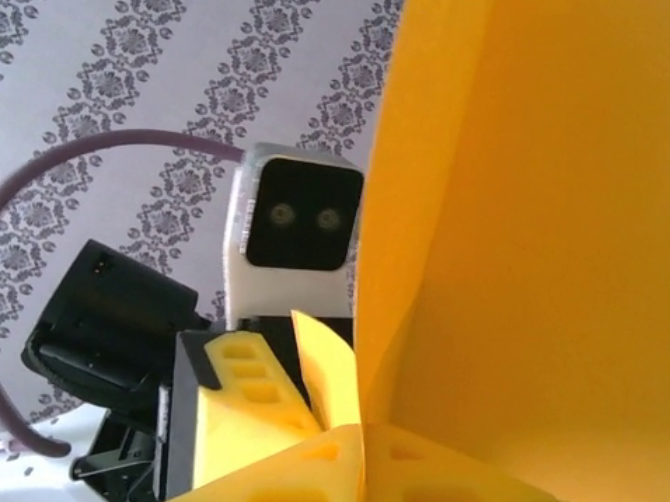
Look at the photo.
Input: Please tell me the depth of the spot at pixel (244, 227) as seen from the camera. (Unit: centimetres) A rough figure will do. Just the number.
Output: 19
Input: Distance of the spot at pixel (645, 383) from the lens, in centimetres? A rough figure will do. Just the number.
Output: 16
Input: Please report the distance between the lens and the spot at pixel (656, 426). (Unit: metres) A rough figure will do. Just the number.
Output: 0.16
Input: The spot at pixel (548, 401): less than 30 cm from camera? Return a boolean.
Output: True
